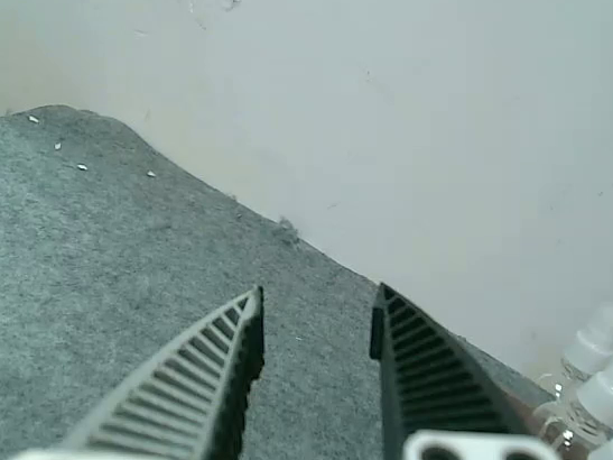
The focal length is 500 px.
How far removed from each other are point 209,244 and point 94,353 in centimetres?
16.8

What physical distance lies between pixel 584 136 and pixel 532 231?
0.299 feet

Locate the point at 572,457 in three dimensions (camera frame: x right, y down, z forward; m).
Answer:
(0.145, 0.124, 0.276)

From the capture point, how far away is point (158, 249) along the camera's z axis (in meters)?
0.433

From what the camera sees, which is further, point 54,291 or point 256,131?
point 256,131

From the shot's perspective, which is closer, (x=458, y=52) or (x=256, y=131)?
(x=458, y=52)

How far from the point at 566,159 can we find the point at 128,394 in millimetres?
422

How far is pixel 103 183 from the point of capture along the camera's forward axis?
48.8 centimetres

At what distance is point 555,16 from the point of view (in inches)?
15.40

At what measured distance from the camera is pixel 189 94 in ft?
1.791

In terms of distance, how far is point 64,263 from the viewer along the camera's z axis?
0.376 m

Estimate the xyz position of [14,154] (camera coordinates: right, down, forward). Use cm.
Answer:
(-26.7, -6.9, 47.0)

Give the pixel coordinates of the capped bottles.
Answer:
(609, 399)

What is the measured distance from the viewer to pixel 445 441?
78 millimetres

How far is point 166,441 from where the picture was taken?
8.3cm

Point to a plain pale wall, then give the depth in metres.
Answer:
(435, 107), 0.448 metres

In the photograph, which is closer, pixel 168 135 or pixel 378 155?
pixel 378 155

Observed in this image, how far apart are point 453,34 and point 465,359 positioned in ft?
1.268

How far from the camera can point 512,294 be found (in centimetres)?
47.2
